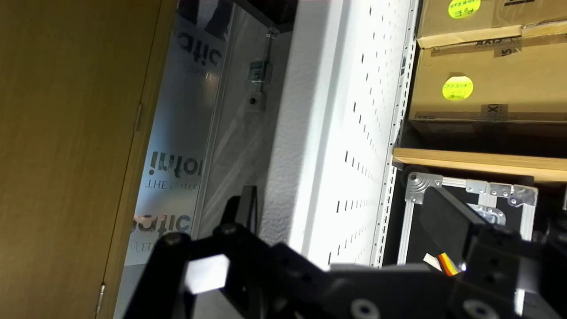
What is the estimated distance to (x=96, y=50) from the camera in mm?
1005

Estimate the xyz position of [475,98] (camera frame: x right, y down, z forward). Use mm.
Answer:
(462, -142, 712)

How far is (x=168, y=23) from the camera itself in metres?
1.183

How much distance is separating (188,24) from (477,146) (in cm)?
123.6

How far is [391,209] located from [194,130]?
0.991m

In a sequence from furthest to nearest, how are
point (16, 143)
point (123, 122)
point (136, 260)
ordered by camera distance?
point (136, 260) > point (123, 122) > point (16, 143)

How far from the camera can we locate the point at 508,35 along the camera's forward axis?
26.87 inches

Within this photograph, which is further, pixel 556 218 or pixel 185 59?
pixel 185 59

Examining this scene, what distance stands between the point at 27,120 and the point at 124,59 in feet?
1.171

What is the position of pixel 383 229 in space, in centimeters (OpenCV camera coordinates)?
(25.6, 17.2, 74.4)

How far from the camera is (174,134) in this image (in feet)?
4.483

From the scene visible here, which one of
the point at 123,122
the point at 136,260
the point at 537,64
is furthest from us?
the point at 136,260

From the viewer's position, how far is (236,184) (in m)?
1.378

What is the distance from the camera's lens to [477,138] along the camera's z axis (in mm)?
810

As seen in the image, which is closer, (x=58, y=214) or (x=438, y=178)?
(x=438, y=178)

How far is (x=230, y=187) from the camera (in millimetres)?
1398

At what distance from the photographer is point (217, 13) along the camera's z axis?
4.836ft

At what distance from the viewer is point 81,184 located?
100.3cm

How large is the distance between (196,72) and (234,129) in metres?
0.318

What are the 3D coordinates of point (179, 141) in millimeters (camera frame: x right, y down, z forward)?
(-456, -82, 1385)

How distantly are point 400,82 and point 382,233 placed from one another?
0.376 metres

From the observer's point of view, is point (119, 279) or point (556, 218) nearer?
point (556, 218)

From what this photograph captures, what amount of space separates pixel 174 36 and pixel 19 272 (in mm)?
1016
